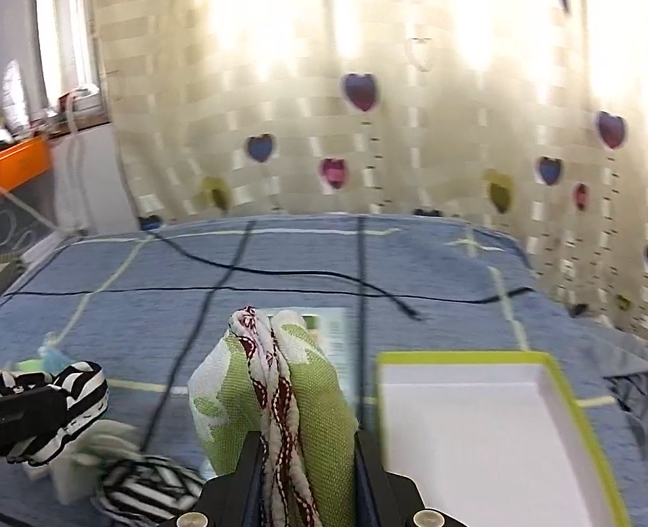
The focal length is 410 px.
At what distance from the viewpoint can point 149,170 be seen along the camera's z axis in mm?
604

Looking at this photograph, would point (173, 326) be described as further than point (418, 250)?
No

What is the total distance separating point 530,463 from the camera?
0.238 metres

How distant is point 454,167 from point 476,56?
0.601 ft

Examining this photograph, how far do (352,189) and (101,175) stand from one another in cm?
47.7

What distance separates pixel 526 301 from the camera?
403mm

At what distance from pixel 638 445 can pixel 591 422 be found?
0.052 m

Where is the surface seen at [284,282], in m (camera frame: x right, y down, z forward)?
(-0.045, 0.022, 0.464)

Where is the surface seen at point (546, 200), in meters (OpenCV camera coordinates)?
(0.344, -0.111, 0.561)

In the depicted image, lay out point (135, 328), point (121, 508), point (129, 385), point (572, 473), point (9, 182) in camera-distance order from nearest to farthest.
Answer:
1. point (121, 508)
2. point (572, 473)
3. point (129, 385)
4. point (135, 328)
5. point (9, 182)

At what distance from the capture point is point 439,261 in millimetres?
488

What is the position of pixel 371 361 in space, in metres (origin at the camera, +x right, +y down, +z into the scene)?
(0.042, 0.084, 0.342)

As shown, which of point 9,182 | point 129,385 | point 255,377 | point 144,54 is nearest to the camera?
point 255,377

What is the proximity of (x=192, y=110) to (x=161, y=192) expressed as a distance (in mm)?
152

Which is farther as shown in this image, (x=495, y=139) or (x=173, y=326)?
(x=495, y=139)

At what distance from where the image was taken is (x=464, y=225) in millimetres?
571

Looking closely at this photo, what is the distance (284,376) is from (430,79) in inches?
20.74

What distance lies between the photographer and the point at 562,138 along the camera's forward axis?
0.513m

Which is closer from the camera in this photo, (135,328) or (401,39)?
(135,328)

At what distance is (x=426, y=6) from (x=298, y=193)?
1.150 feet

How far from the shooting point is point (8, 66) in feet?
1.828

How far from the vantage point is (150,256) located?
54.3cm

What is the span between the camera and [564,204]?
0.576 metres
